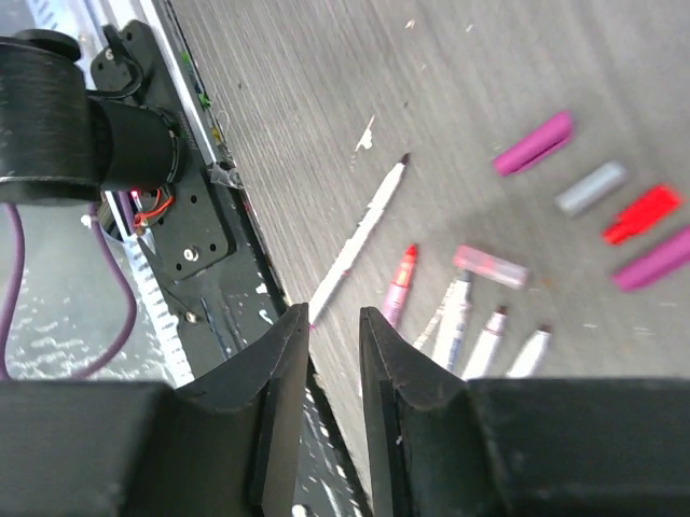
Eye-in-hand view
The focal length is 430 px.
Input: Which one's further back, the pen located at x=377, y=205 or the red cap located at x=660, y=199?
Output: the pen
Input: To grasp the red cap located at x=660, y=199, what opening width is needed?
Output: 0.013 m
